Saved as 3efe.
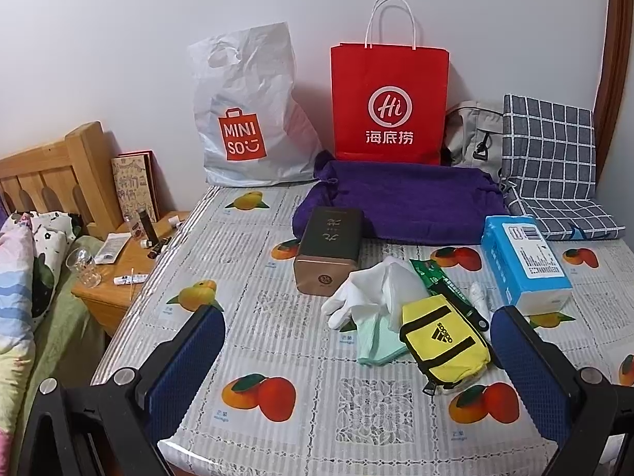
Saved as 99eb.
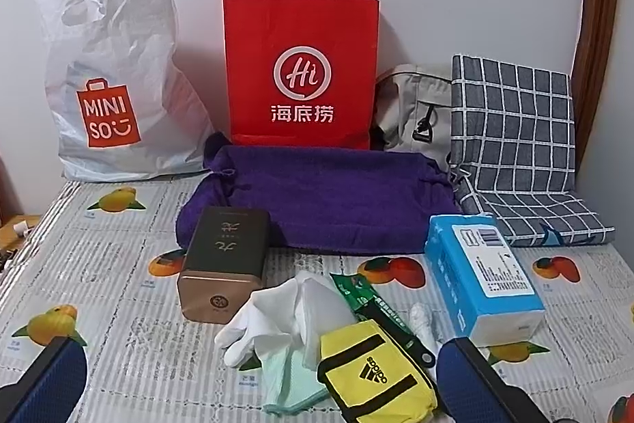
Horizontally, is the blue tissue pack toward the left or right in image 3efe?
right
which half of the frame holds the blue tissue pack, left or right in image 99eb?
right
